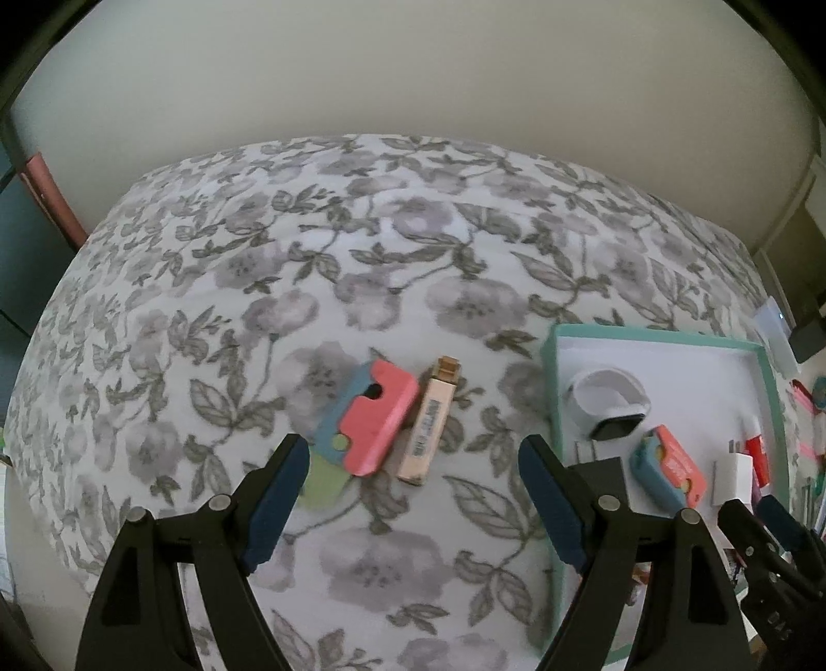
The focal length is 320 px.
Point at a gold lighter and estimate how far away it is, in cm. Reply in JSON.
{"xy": [431, 418], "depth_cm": 18.3}
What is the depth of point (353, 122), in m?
0.390
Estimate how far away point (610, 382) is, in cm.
18.9
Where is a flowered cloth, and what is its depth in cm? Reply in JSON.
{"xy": [219, 308], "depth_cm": 25.1}
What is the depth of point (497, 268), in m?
0.254
